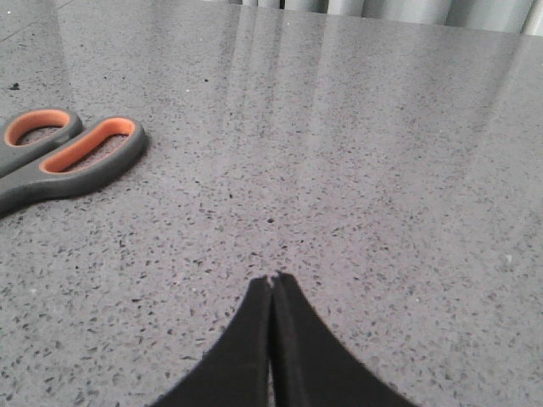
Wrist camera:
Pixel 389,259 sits 19.1 centimeters from the camera.
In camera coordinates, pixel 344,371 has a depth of 6.9 centimeters.
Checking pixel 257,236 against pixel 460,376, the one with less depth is pixel 460,376.
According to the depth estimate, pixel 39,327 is 14.8 centimeters from the camera.
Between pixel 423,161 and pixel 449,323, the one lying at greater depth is pixel 423,161.
